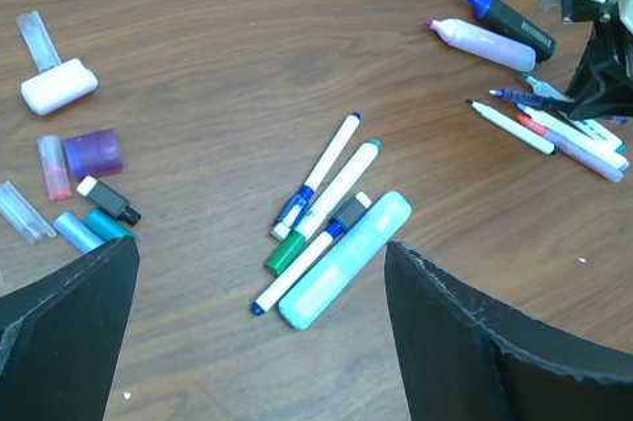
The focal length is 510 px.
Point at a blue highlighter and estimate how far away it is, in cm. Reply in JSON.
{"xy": [321, 286], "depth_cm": 32.6}
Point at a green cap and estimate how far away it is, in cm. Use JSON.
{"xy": [292, 246], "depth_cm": 33.4}
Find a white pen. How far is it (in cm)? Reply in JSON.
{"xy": [520, 132], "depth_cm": 41.6}
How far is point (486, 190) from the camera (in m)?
0.401
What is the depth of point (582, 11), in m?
0.291
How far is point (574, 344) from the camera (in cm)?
7.7
